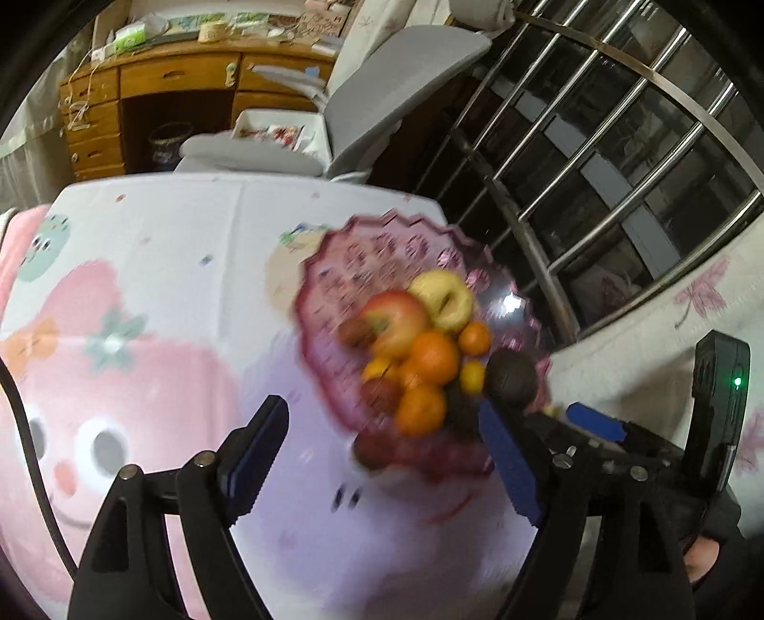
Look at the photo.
the orange range from camera: 236 mm
Distance (the table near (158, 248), the orange near (432, 358)): 315 mm
width of the orange: 44 mm
lens-to-table distance: 255 mm
